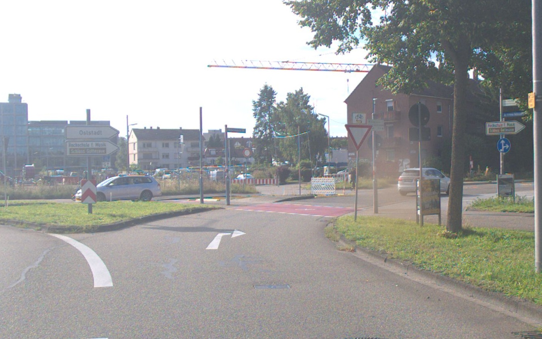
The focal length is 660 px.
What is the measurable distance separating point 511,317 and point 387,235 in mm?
7677

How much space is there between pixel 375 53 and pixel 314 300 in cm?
1015

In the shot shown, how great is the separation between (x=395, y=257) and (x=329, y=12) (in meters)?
6.15

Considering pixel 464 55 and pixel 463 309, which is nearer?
pixel 463 309

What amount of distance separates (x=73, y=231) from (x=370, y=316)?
12.8 m

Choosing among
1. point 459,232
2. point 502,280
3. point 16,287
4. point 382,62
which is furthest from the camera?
point 382,62

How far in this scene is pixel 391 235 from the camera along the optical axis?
14.4 m

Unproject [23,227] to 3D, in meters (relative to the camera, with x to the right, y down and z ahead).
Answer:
(-7.89, 1.76, 21.62)

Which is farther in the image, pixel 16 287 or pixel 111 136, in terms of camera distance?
pixel 111 136

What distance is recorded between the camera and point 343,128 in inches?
750

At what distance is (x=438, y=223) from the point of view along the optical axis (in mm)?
17302

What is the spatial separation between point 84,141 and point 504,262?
1626 centimetres

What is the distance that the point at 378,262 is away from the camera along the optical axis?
1130 cm

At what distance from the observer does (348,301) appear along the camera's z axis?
7832mm

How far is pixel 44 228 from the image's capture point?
19.2 m

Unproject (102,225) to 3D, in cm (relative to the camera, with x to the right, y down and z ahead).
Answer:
(-460, 147, 1844)

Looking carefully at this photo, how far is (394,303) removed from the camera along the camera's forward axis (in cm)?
758

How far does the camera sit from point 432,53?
17.5m

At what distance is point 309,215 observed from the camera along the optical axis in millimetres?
23649

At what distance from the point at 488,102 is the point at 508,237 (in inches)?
2639

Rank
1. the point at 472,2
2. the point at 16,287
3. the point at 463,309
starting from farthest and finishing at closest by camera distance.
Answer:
the point at 472,2 → the point at 16,287 → the point at 463,309

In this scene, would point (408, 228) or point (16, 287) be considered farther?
point (408, 228)

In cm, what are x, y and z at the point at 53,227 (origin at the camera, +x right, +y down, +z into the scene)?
(-590, 149, 1841)
